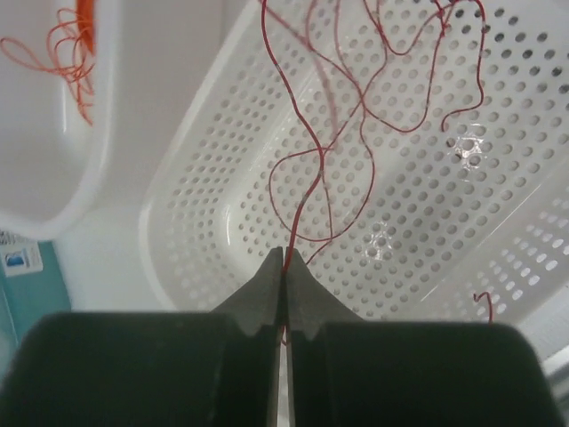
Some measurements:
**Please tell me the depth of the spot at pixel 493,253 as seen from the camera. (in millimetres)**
240

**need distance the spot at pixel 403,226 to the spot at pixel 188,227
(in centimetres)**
18

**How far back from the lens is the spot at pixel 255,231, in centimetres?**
33

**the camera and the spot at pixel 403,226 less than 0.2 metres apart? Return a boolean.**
false

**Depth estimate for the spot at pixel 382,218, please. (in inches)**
11

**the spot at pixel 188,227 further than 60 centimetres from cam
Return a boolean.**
false

